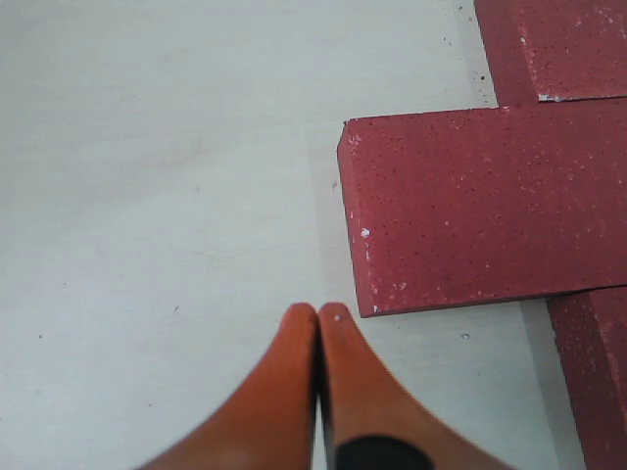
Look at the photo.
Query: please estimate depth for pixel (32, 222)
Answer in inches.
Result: 12.3in.
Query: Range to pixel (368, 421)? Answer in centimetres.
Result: 6.9cm.
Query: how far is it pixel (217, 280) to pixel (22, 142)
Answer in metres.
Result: 0.161m.
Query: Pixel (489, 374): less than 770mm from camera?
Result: Yes.
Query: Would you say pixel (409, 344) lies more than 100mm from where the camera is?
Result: Yes.
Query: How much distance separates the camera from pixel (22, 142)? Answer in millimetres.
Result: 326mm.
